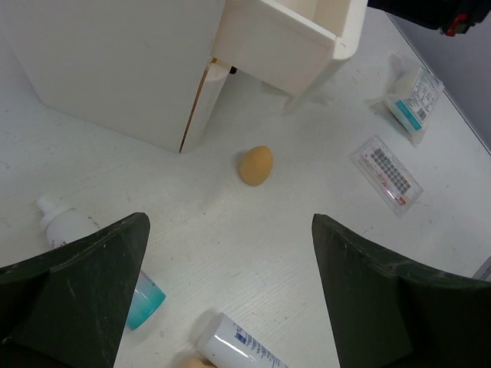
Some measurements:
Q: If you scanned the image starting at its right edge, which would you reach last, the white tube seen at column 238, row 349 or the teal cap seen at column 144, row 303? Return JSON.
A: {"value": "the teal cap"}
Q: Counting the white tube seen at column 238, row 349 and the teal cap seen at column 144, row 303, how many lie further right in the image than the teal cap seen at column 144, row 303: one or none? Return JSON.
A: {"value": "one"}
